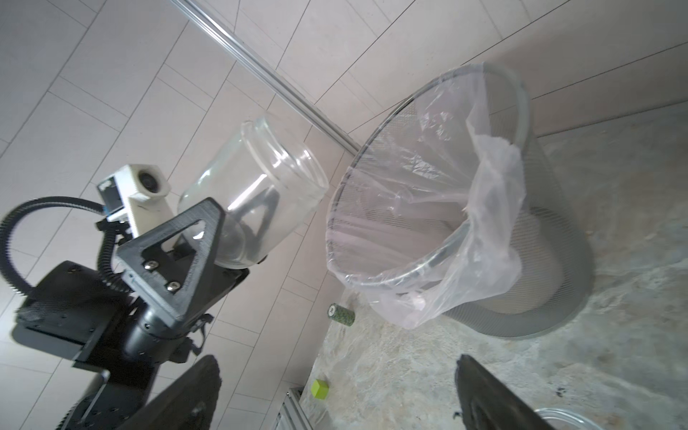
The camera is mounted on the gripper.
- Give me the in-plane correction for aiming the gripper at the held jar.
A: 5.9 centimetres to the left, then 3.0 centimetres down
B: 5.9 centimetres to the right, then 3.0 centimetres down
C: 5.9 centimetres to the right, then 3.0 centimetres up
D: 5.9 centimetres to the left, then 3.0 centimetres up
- D: 5.9 centimetres to the left, then 3.0 centimetres up
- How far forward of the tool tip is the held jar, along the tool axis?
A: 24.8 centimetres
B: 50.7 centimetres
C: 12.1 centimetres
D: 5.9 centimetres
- C: 12.1 centimetres
